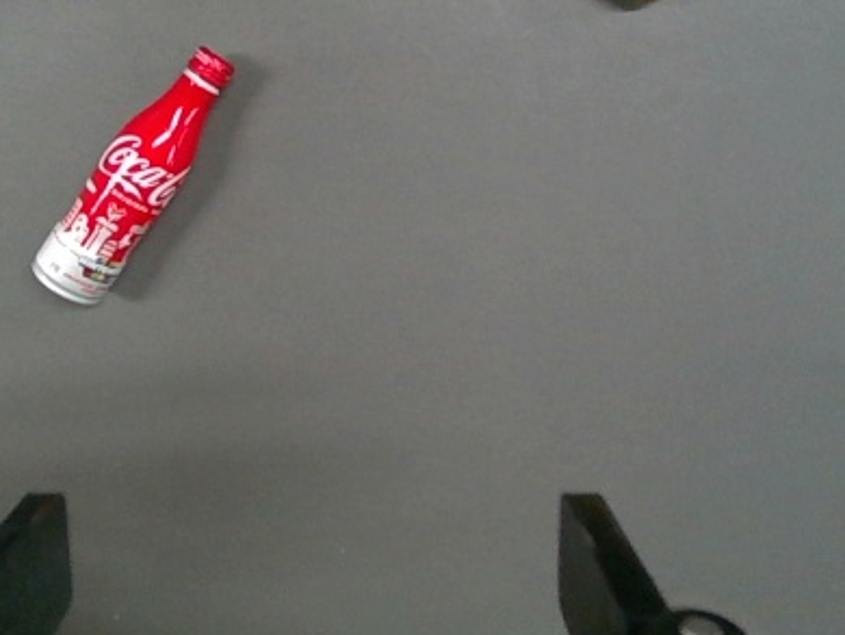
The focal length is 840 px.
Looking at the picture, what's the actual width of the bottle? around 0.053 m
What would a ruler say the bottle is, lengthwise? around 0.195 m
